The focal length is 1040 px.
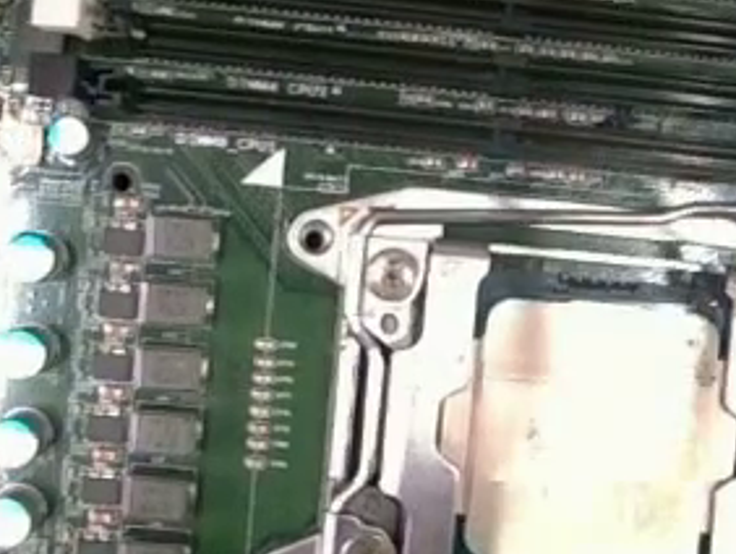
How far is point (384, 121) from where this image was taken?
0.17 meters

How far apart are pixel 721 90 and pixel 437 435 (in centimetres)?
7.6

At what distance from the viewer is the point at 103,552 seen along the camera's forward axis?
169mm

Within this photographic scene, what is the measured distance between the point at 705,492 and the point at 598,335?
3.2 cm

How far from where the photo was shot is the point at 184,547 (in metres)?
0.16

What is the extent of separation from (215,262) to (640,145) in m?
0.07

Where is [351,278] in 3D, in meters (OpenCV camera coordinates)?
(-0.003, 0.000, 0.170)

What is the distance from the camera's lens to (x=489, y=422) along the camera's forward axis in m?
0.17

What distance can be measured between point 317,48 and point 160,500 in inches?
3.05

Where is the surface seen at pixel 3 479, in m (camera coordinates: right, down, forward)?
(-0.060, 0.033, 0.167)

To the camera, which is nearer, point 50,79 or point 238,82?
point 50,79

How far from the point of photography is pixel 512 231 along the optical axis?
6.81 inches

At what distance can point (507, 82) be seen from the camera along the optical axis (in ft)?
0.57

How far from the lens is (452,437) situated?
0.554ft

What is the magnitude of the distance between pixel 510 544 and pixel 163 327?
6.7 cm

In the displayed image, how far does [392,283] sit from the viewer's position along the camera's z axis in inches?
6.67

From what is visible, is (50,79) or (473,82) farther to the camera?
(473,82)

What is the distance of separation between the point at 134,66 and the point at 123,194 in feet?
0.07

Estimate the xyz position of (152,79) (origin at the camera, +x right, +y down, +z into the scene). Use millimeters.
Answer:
(-35, -32, 166)

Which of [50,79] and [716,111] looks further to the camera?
[716,111]

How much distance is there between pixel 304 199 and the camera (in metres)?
0.17
